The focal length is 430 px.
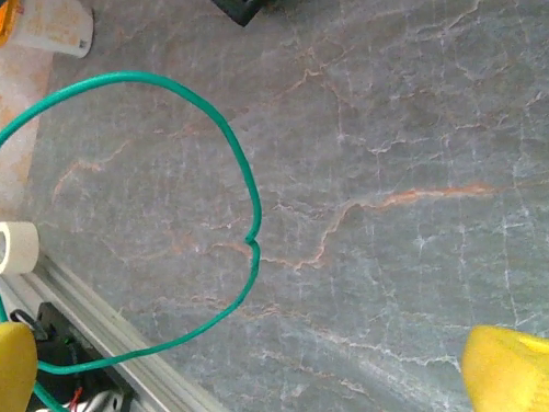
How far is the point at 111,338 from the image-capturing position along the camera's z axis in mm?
412

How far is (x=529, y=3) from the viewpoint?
0.205 metres

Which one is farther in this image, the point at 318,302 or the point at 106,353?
the point at 106,353

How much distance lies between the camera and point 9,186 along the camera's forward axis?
63.3cm

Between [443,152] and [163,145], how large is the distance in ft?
0.801

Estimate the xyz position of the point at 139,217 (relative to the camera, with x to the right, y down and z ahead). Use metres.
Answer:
(-0.127, 0.011, 0.396)

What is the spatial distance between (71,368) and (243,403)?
16.4 centimetres

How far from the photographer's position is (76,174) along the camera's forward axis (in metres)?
0.485

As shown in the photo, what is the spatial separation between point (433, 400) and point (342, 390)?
0.052 m

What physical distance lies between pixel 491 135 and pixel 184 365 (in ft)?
0.891

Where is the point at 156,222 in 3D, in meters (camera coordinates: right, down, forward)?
(-0.106, 0.015, 0.379)

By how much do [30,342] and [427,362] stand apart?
0.193 meters

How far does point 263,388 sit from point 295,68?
21.6 cm

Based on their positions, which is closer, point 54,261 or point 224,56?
point 224,56

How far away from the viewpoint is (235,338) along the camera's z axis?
30.9 centimetres

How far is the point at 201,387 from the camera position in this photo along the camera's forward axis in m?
0.327

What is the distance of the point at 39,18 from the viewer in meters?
0.431

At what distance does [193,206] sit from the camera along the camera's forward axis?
0.348 meters

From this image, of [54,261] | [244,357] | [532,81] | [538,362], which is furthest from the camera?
[54,261]

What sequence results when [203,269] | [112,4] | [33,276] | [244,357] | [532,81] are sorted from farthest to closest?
[33,276], [112,4], [203,269], [244,357], [532,81]

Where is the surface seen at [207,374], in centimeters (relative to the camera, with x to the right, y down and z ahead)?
(-5.0, 12.6, 32.4)

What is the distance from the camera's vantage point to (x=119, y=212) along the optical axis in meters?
0.417
